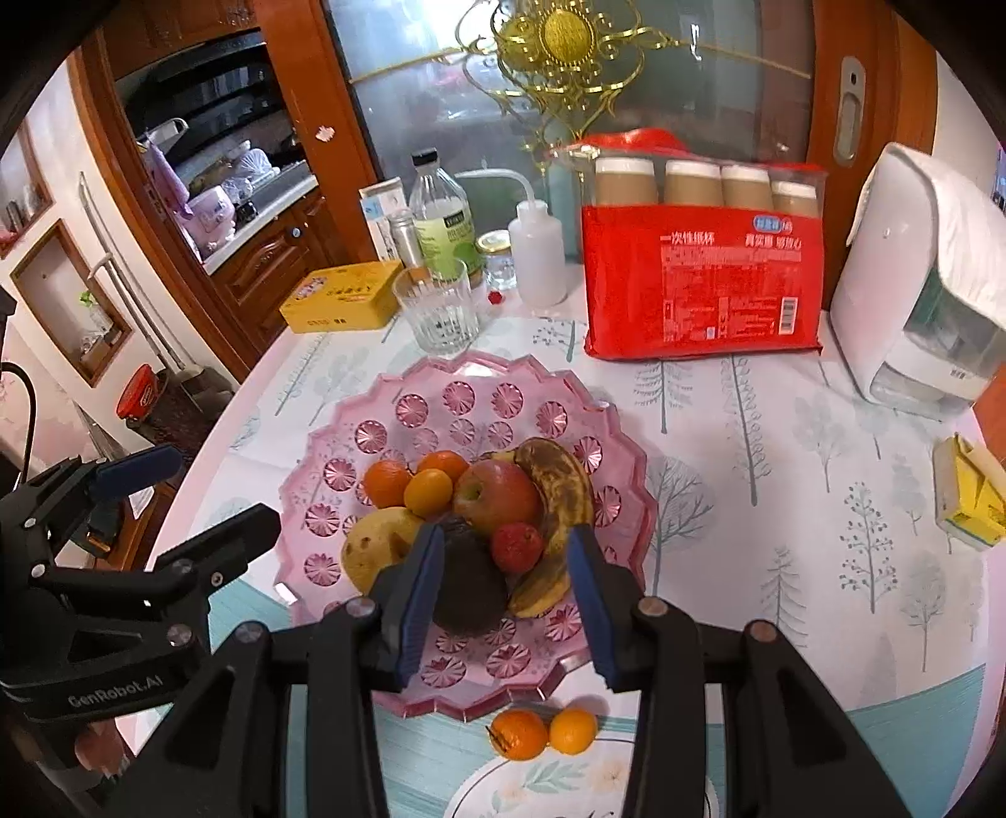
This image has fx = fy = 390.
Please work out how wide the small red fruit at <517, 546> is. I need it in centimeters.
To fit around the small red fruit at <517, 546>, the fingers should spread 3.2 centimeters.

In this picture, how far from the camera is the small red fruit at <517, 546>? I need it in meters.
Relative to the camera, the small red fruit at <517, 546> sits at a depth of 0.223 meters.

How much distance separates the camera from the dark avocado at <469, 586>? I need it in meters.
The distance between the lens and the dark avocado at <469, 586> is 0.217 meters.

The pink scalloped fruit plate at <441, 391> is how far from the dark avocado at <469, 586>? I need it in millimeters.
The distance from the dark avocado at <469, 586> to the pink scalloped fruit plate at <441, 391> is 176 millimeters.

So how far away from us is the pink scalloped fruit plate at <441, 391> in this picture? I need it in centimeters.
The camera is separated from the pink scalloped fruit plate at <441, 391> by 33.3 centimeters.

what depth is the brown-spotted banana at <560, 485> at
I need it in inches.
The distance between the lens and the brown-spotted banana at <560, 485> is 10.0 inches.

